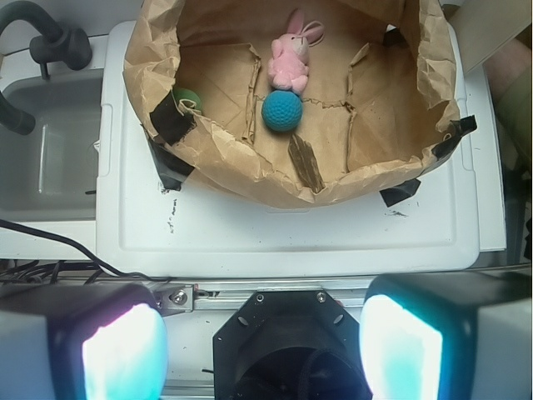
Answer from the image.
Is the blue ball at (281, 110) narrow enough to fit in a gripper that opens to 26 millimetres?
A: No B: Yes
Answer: A: No
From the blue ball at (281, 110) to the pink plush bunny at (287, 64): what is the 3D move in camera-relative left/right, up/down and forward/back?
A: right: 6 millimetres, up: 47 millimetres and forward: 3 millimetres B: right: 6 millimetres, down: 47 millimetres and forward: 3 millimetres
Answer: A: right: 6 millimetres, up: 47 millimetres and forward: 3 millimetres
